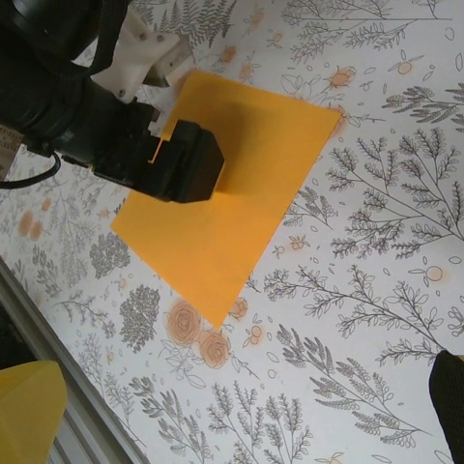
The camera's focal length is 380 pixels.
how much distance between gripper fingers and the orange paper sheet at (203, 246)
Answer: Distance is 24.9cm.
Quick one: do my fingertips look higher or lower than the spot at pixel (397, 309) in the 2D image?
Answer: In the 2D image, the fingertips appear lower than the spot at pixel (397, 309).
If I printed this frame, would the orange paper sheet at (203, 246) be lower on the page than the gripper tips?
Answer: No.
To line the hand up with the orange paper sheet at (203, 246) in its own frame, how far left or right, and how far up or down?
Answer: You'd move 3.8cm to the left and 8.3cm down.
